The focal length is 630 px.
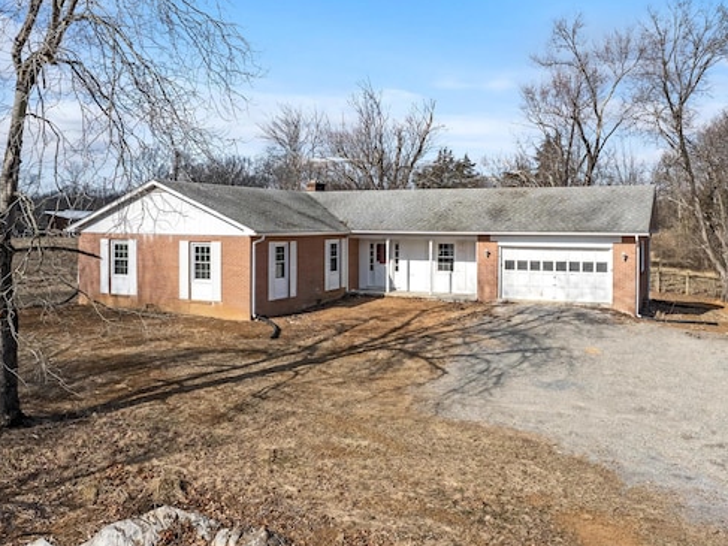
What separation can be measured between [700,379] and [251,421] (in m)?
8.80

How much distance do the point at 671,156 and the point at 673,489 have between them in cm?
2638

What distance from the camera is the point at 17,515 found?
636 centimetres

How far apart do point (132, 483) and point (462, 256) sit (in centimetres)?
1682

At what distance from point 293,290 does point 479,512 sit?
14.1 meters

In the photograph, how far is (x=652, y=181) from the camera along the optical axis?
154 ft

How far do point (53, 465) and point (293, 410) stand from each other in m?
3.44

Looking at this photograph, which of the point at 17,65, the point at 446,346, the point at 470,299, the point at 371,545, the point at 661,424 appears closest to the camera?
the point at 371,545

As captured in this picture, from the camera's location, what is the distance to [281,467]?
7559 millimetres

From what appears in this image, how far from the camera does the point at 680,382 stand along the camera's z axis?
40.0ft

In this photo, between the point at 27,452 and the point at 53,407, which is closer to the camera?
the point at 27,452

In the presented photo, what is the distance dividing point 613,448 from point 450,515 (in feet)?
10.9

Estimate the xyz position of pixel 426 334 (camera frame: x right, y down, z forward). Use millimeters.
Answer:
(1644, 1593, 16601)

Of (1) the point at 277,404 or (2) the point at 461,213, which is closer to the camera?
(1) the point at 277,404

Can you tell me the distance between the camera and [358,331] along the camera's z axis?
55.5 ft

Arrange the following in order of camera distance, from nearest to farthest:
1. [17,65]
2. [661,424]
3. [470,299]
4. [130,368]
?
[17,65] → [661,424] → [130,368] → [470,299]

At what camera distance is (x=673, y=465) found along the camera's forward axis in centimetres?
794

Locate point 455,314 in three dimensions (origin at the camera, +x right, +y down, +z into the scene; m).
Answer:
(2.78, 1.26, 19.31)

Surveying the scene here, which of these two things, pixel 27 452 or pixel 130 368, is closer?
pixel 27 452

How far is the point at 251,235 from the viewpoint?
59.0 ft

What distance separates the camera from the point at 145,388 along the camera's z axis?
1094cm

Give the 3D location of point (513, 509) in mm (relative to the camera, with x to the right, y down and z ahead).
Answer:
(1524, 2401, 6547)

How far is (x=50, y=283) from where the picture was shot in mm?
7684
